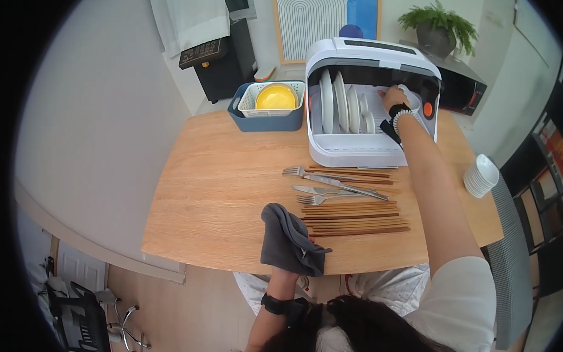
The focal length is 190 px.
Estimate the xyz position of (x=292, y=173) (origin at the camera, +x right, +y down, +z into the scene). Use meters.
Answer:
(0.030, -0.008, 0.513)

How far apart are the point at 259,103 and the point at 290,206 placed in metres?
0.365

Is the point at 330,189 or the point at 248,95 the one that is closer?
the point at 330,189

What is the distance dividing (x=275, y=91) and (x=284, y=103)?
0.179 ft

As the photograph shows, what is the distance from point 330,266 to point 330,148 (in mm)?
297

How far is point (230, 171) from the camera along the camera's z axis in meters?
0.555

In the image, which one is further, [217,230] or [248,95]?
[248,95]

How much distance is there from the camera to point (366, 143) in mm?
476

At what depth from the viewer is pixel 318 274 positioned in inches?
13.39

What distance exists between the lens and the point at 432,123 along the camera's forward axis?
398mm

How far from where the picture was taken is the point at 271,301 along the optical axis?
0.328 meters

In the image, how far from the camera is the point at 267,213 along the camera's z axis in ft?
1.181

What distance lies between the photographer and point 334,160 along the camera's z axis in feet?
1.555

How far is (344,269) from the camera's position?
35.2 centimetres

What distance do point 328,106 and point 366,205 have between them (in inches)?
9.80

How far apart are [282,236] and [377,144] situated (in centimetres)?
35.6

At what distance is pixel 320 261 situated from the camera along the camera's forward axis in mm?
353

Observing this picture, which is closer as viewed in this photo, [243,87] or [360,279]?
[243,87]

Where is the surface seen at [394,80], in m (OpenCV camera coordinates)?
(0.383, -0.347, 0.518)

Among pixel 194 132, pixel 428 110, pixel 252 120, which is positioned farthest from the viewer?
pixel 194 132

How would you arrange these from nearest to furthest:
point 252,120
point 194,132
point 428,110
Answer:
point 428,110, point 252,120, point 194,132

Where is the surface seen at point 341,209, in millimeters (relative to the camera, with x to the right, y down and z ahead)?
(142, 78, 425)

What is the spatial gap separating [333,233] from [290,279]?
14.1 cm
